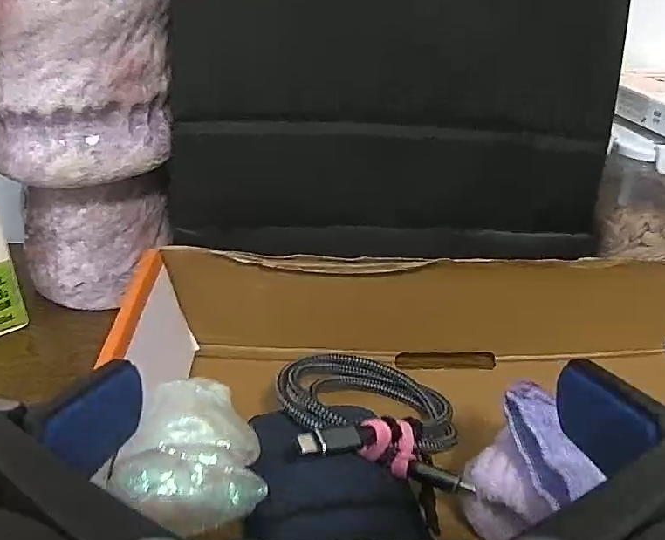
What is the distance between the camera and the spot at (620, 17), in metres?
approximately 0.315 m
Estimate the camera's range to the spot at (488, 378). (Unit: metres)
approximately 0.364 m
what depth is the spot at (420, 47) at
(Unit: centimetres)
approximately 33.4 cm
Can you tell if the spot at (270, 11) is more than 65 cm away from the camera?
nope
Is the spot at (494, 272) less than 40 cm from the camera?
yep
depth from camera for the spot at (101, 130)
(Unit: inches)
approximately 13.3 in
